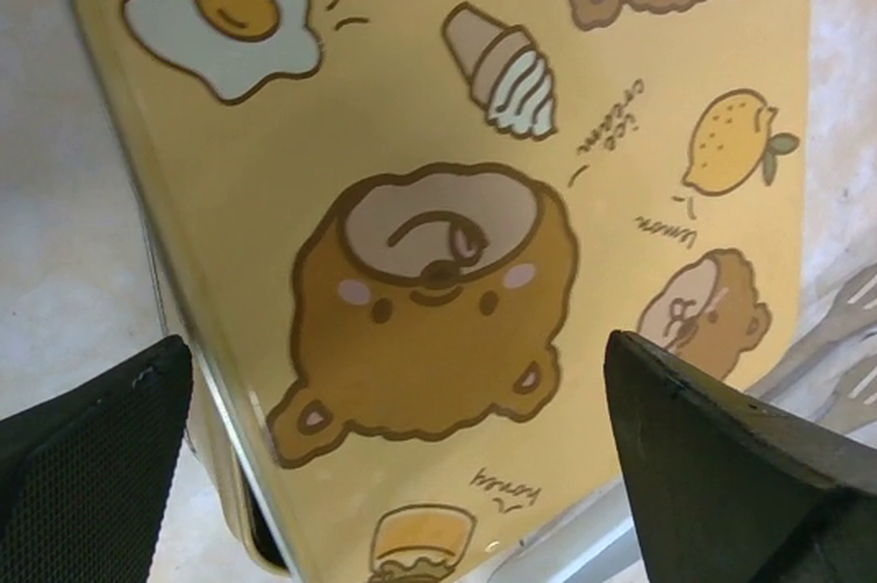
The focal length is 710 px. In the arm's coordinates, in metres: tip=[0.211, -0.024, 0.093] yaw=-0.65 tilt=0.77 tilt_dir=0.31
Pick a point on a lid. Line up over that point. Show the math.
Lid: at (451, 69)
Going straight down, the gripper lands at: (369, 331)
Error right in the picture ~ 0.019 m
Error up in the picture ~ 0.057 m
Picture right, in the arm's axes = (cos(yaw), sin(yaw)) = (cos(-0.65), sin(-0.65)) = (0.796, -0.605)
Picture up, in the arm's axes = (-sin(yaw), cos(yaw)) = (0.605, 0.796)
Move = error right * picture right + error up * picture up = 0.019 * (0.796, -0.605) + 0.057 * (0.605, 0.796) = (0.050, 0.034) m
Target = tip + move = (0.211, -0.024) + (0.050, 0.034) = (0.261, 0.010) m
Length of the move = sqrt(0.050**2 + 0.034**2) = 0.060 m
Lined up already (within 0.02 m)? 0.060 >= 0.02, so no
